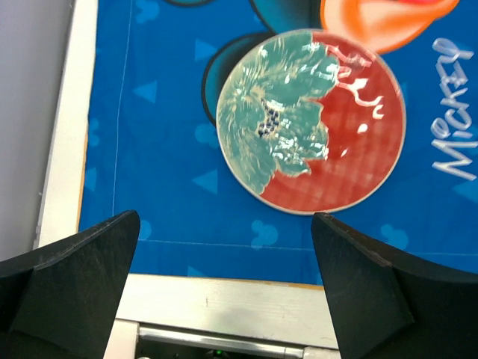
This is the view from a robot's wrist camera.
State whether the plate seen at x=310, y=123 appears left or right of the gripper.
[A] right
[B] left
A
Measured only along the gripper's pointing direction, how far away from the fingertips is the plate seen at x=310, y=123?
[A] 12 cm
[B] 20 cm
B
